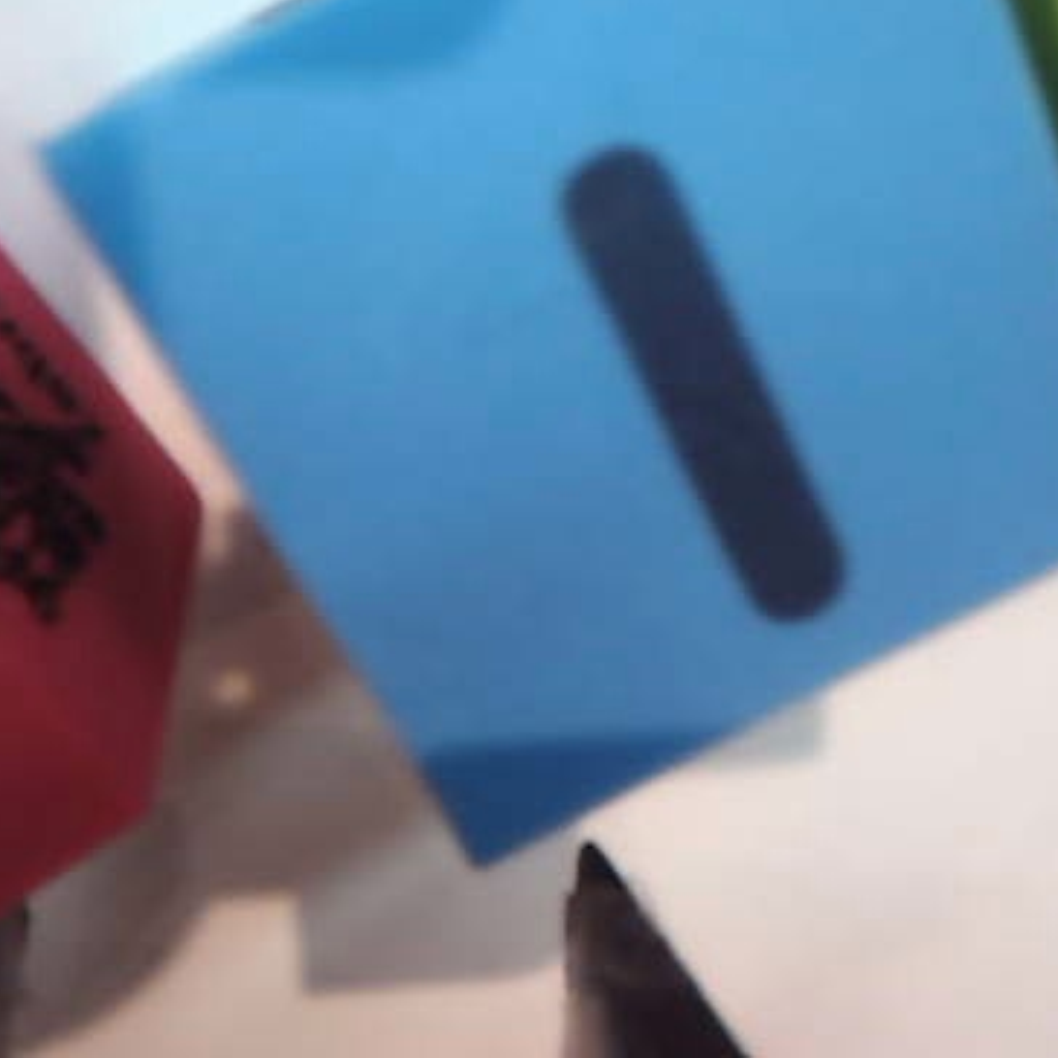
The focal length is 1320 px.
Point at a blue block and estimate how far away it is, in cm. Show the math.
Pixel: (611, 271)
Edges: (256, 498), (1034, 92)
Size in pixels = √((1034 − 256)² + (498 − 92)²) = 878 px
True size ≈ 4.6 cm
Distance from the camera = focal length × true size / size in pixels = 1320 × 4.6 / 878 = 6.9 cm
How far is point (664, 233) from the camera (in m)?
0.069
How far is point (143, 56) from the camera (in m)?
0.112
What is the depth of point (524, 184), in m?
0.068
